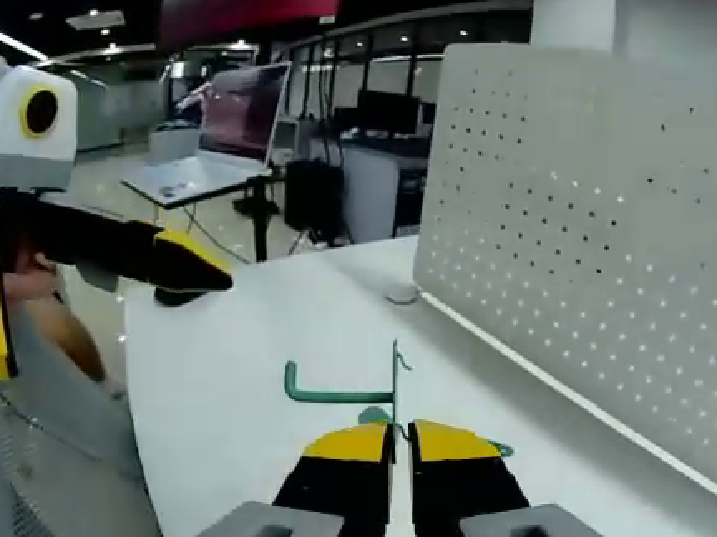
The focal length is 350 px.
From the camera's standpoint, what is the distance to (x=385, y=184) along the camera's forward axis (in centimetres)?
236.1

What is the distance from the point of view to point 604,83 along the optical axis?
0.780 feet

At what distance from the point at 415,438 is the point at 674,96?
1.099 feet

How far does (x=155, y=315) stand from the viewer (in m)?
0.422

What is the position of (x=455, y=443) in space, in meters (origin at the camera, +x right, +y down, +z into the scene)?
(0.026, 0.051, 0.089)

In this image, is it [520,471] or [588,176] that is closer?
[520,471]

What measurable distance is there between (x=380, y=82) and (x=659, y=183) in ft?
16.612

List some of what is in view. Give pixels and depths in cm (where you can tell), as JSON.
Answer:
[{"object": "desk", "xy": [246, 330], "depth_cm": 42.1}, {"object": "mounting plate", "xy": [644, 264], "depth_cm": 24.6}, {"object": "hook assembly", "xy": [342, 396]}]

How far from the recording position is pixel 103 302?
167.1 cm

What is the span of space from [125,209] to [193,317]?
339.3 centimetres

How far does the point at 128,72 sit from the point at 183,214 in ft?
11.662

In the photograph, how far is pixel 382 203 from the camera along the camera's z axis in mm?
2435

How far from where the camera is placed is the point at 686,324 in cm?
21.2

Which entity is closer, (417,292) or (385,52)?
(417,292)

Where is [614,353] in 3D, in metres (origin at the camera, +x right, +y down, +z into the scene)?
(0.260, 0.092, 0.283)

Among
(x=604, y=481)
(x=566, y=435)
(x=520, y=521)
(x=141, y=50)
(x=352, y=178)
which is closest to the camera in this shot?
(x=520, y=521)

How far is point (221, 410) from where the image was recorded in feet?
0.996

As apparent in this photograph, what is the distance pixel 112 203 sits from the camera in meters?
3.119
